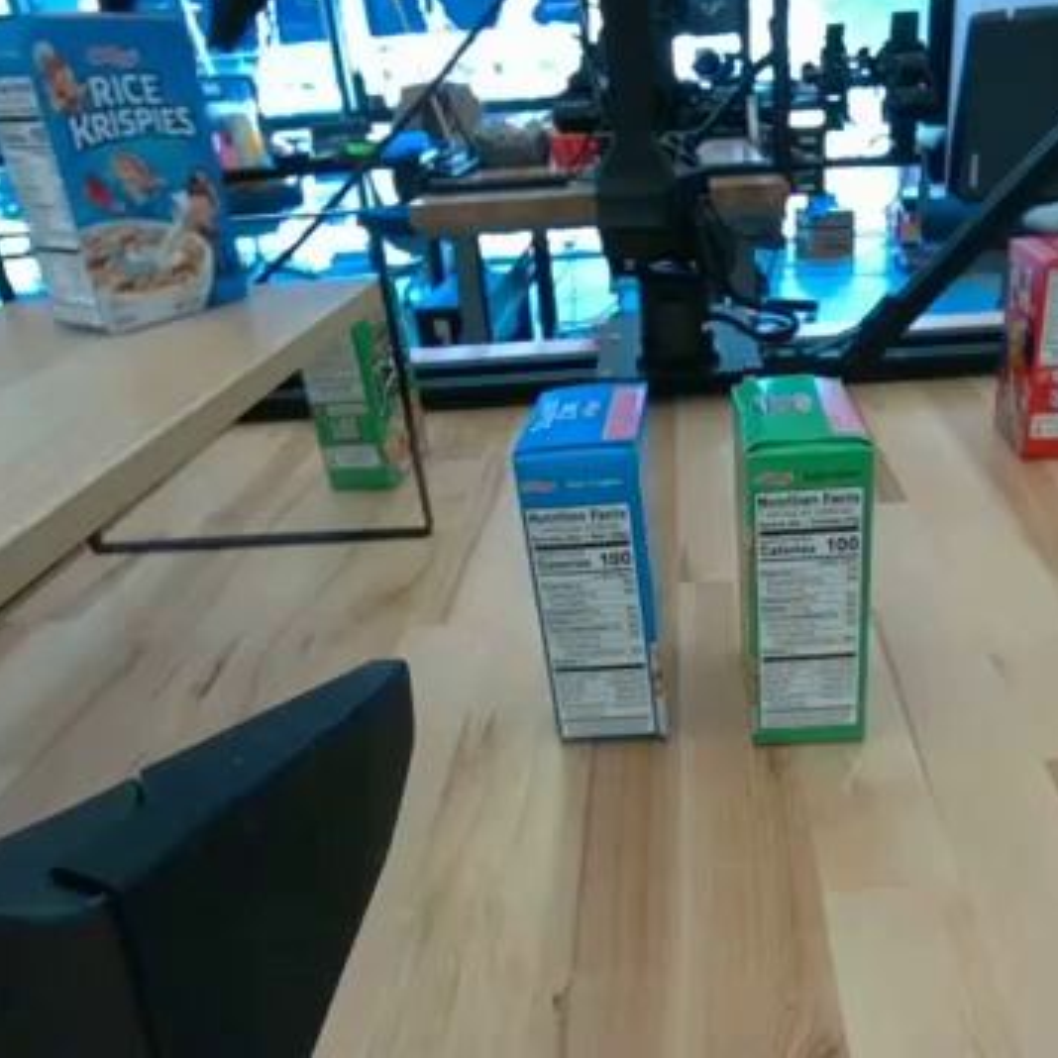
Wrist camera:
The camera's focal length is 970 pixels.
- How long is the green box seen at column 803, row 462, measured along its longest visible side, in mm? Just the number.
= 143
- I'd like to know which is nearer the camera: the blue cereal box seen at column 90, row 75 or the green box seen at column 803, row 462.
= green box
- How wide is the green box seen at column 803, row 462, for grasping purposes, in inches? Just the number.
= 1.7
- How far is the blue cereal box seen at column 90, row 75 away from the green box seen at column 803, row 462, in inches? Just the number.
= 13.8
